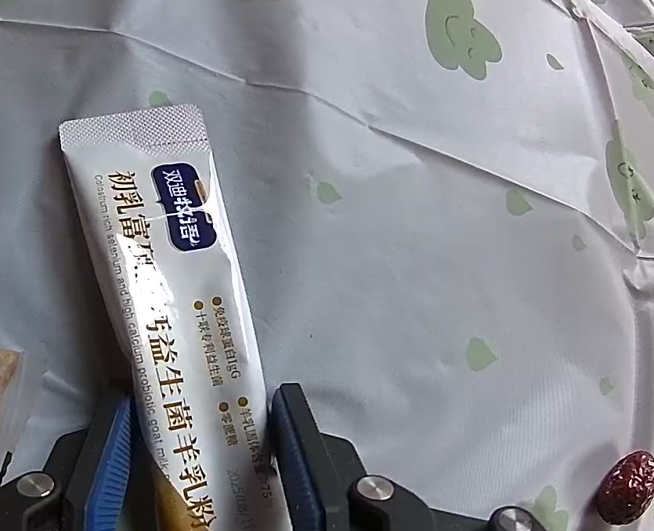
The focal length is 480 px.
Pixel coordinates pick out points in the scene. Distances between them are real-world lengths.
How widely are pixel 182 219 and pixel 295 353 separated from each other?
0.152 ft

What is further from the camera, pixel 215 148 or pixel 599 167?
pixel 599 167

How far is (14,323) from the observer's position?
0.332ft

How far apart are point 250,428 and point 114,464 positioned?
3.5cm

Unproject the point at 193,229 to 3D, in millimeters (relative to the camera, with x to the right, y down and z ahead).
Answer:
(-34, -9, 119)

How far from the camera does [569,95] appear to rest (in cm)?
22.1

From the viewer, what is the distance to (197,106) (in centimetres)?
13.8

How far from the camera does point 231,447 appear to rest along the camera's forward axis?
0.10 m

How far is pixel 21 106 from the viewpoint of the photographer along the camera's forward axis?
117mm

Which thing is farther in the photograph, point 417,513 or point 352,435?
point 352,435

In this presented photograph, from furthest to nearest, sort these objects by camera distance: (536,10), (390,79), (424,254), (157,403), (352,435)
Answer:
(536,10), (390,79), (424,254), (352,435), (157,403)

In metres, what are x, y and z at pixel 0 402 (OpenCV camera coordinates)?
(-0.070, 0.031, 0.085)

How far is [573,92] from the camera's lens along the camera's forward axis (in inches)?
8.84

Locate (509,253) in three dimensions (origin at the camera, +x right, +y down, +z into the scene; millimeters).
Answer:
(68, -4, 168)

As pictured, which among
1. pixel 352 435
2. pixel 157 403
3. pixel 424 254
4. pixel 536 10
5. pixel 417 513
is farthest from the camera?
pixel 536 10

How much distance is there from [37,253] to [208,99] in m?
0.07

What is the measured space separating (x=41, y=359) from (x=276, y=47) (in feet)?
0.42

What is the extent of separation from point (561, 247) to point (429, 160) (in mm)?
68

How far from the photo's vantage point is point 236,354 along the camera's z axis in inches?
4.44

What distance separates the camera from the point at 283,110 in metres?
0.15

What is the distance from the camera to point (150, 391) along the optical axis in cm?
10.1

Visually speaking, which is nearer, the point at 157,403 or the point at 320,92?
the point at 157,403
